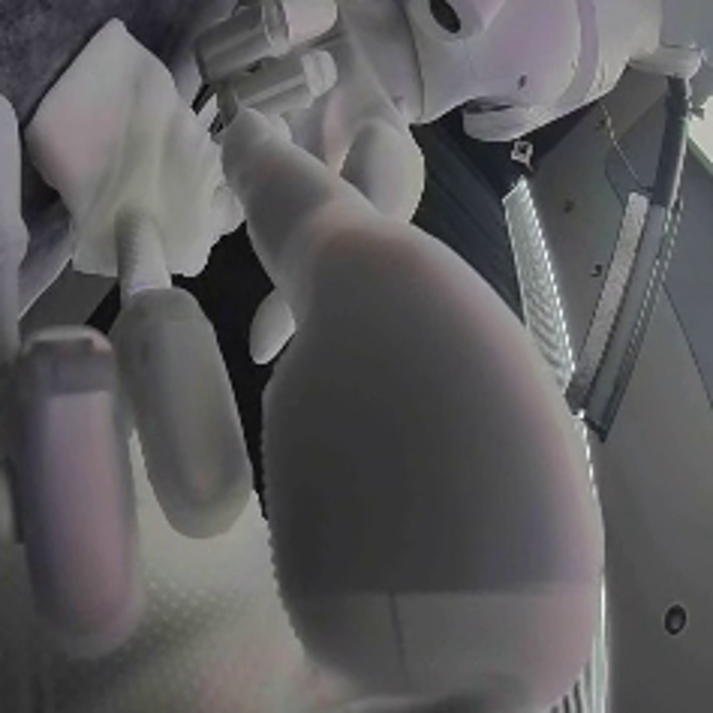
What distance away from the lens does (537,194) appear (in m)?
2.525

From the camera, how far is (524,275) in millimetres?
2340

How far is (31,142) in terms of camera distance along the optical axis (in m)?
0.101

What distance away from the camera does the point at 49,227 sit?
0.155 meters

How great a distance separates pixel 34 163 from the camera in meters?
0.110

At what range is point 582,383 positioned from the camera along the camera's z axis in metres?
0.764

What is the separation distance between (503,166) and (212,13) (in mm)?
2749

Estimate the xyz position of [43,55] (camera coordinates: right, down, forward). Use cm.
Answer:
(-9.4, -7.6, 8.4)

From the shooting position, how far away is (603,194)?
2.099 m

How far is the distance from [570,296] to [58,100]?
232.3 centimetres

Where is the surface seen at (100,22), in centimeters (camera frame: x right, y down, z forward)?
(-8.7, -9.8, 10.4)

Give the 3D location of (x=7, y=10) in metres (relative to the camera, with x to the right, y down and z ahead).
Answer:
(-0.085, -0.071, 0.059)

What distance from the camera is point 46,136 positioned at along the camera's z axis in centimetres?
10.2

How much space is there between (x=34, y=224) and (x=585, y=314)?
2.227 m

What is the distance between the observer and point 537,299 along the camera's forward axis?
2.205 meters
